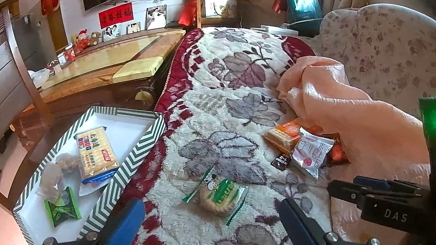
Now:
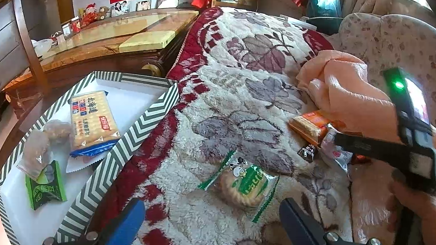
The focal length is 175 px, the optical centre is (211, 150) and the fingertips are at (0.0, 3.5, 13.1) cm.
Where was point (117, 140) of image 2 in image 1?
[117, 169]
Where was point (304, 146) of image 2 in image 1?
[278, 156]
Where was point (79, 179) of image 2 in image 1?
[90, 201]
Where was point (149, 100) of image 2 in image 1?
[140, 131]
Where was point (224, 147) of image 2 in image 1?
[203, 166]
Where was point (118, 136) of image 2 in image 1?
[118, 165]
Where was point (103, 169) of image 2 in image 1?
[108, 192]
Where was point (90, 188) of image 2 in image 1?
[99, 206]
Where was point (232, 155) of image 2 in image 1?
[209, 172]
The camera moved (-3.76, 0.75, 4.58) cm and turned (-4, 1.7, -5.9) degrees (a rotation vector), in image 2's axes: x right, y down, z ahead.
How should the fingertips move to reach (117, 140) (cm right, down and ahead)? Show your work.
Match in image 1: (117, 169)
Lens distortion: too large to triangulate
Depth by eye ≈ 17.4 cm
Right of the camera ≈ -10.4 cm
Down from the camera ≈ -1.1 cm
From the fingertips = (right, down, depth) - fingertips = (-10.4, -1.1, 17.4) - (0.0, 3.5, 13.1) = (-10.4, -4.6, 4.3) cm
Between the fingers? no
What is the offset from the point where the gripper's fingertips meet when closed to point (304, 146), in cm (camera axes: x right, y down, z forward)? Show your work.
Match in image 1: (278, 156)
Lens distortion: too large to triangulate
Depth by eye ≈ 24.1 cm
Right of the camera ≈ 14.3 cm
Down from the camera ≈ -0.7 cm
From the fingertips = (right, down, depth) - fingertips = (14.3, -0.7, 24.1) - (0.0, 3.5, 13.1) = (14.3, -4.2, 11.0) cm
Between the fingers? no
